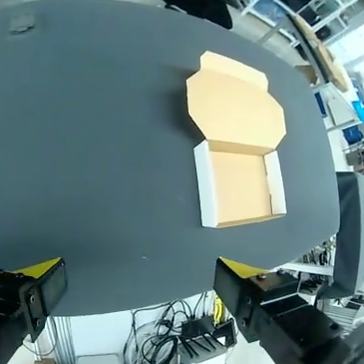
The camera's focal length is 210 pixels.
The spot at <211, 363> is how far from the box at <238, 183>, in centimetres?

99.4 centimetres.

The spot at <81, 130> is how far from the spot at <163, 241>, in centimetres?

22.2 centimetres.

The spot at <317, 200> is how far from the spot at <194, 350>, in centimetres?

95.2 centimetres.

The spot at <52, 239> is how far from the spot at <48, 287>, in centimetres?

21.5 centimetres.

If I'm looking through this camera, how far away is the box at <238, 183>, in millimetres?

418 millimetres.

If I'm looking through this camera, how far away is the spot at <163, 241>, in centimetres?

32.5 centimetres.

